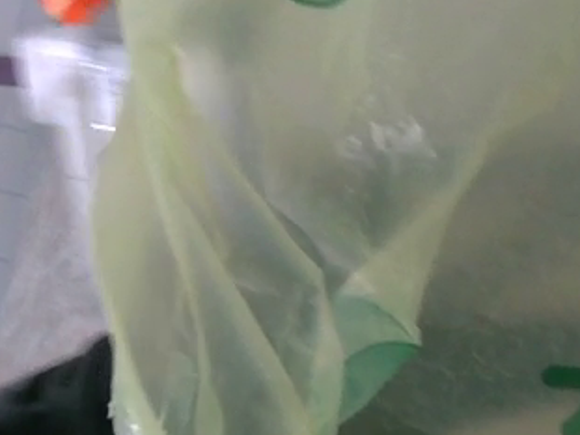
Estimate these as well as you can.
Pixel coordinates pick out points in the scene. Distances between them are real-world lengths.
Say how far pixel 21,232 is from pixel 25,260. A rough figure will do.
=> 4 centimeters
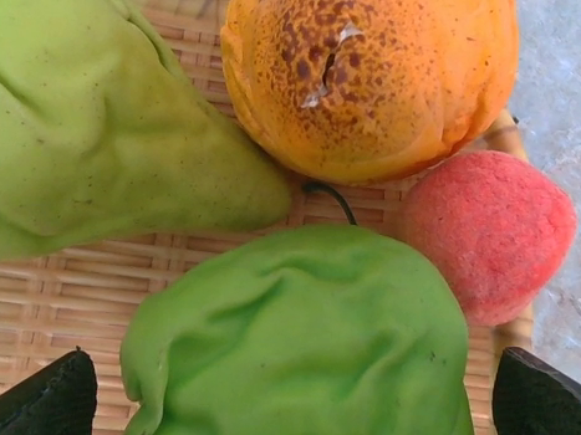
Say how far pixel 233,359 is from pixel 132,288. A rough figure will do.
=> 7 centimeters
